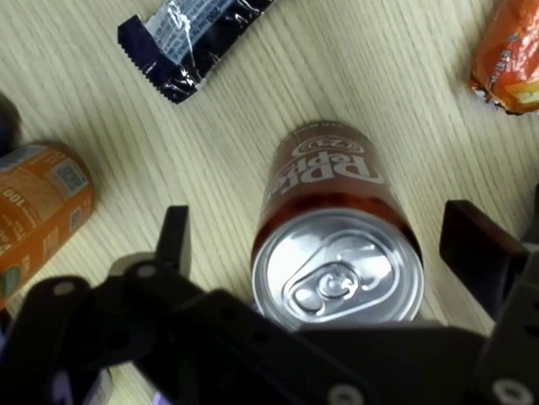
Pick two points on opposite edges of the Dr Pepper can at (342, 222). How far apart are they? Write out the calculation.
Real size ≈ 4.6 cm
Endpoints: (258, 228), (406, 218)
Size in the image = √((406 − 258)² + (228 − 218)²) = 148 px
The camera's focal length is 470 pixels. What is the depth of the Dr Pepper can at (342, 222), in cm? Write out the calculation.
Depth = focal length × real size / size in the image = 470 × 4.6 / 148 = 14.6 cm
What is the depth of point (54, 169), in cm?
23.7
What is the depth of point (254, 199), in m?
0.256
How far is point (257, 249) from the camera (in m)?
0.149
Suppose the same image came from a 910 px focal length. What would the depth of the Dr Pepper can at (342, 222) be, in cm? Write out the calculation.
Depth = focal length × real size / size in the image = 910 × 4.6 / 148 = 28.3 cm
